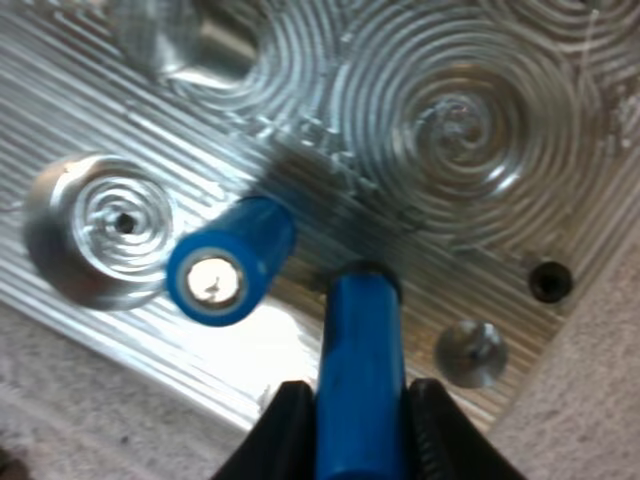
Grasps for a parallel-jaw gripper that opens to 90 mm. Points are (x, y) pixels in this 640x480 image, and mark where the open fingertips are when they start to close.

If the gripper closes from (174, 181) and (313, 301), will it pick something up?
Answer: Yes

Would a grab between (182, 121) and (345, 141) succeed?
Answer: No

